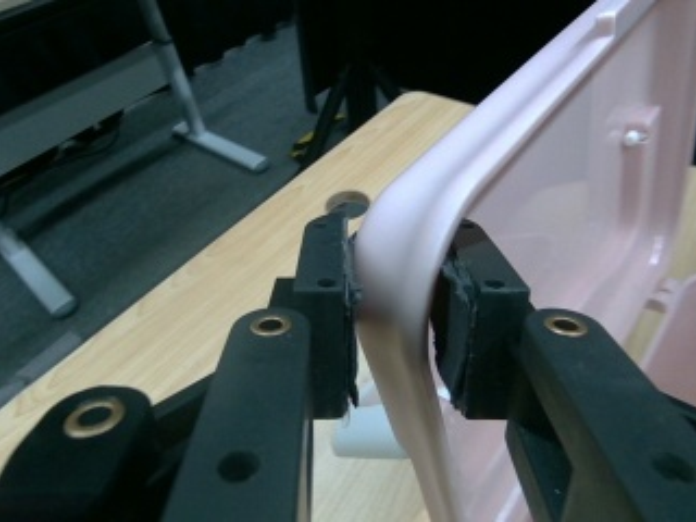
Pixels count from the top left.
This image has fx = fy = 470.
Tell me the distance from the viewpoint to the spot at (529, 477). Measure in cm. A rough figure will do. Maybe 7 centimeters.
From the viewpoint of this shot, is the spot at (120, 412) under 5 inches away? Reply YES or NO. YES
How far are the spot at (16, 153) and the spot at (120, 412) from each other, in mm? It comes to 1715 millimeters.
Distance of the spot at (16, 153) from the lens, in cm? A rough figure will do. That's 143 centimeters.
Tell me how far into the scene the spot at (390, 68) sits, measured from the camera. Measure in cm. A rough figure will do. Maybe 139 centimeters.
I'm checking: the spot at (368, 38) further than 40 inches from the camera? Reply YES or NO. YES
